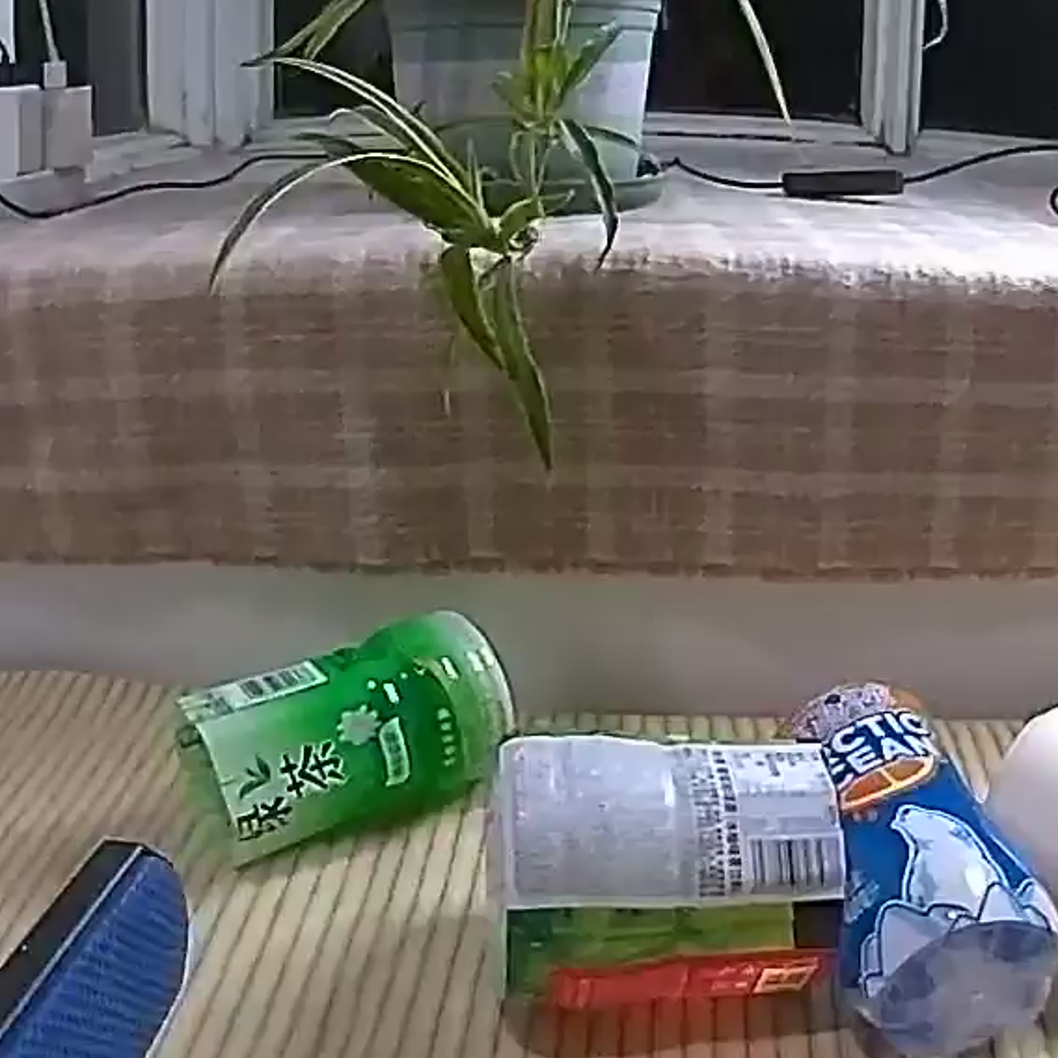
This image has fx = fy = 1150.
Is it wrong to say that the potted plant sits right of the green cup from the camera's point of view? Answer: no
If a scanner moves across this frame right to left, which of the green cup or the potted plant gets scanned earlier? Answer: the potted plant
